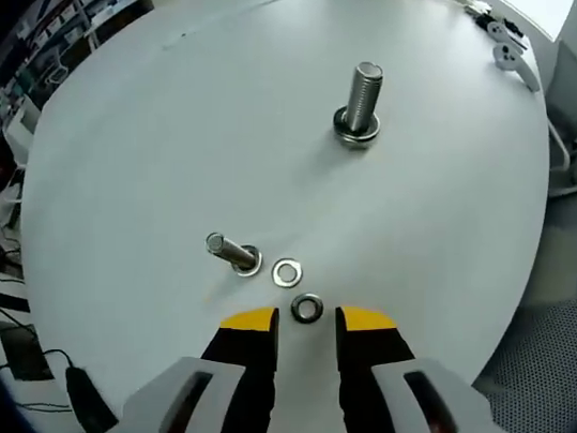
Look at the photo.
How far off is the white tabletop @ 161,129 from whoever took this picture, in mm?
185 millimetres or so.
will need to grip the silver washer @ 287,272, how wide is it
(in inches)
Probably around 0.8 inches.
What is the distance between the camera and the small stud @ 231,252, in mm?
Close to 98 millimetres.
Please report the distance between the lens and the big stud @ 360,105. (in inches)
The big stud @ 360,105 sits about 5.3 inches away.
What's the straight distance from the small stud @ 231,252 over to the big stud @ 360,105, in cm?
11.7 centimetres
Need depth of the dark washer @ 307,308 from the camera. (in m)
0.129 metres, roughly.
